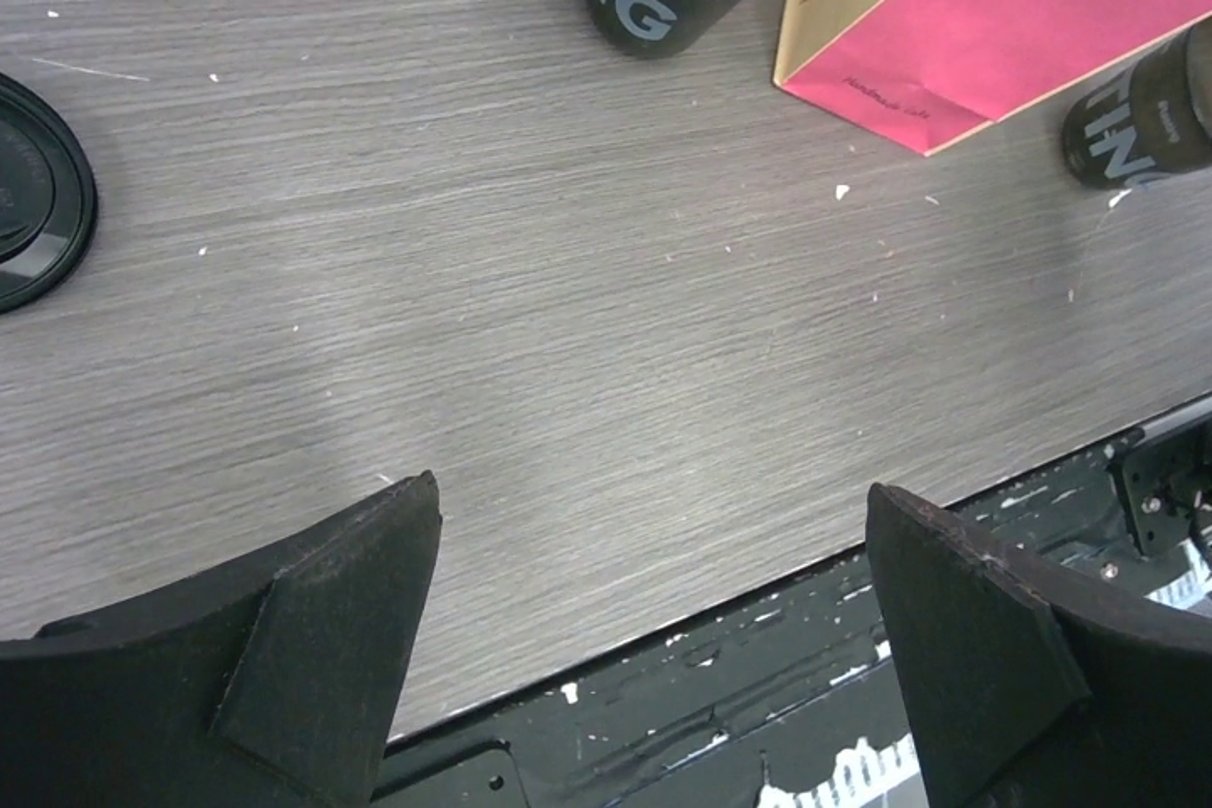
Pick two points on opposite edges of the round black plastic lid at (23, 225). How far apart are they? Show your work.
True size ≈ 7.7 cm
Opposite edges: (23, 88), (23, 303)
Size in the image = 303 - 88 = 215 px
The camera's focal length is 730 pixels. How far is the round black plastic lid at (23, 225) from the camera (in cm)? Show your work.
Depth = focal length * true size / size in the image = 730 * 7.7 / 215 = 26.1 cm
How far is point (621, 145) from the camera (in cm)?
36.3
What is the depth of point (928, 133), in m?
0.417
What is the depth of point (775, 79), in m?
0.396
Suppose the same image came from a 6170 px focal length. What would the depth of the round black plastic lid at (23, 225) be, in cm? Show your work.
Depth = focal length * true size / size in the image = 6170 * 7.7 / 215 = 221.0 cm
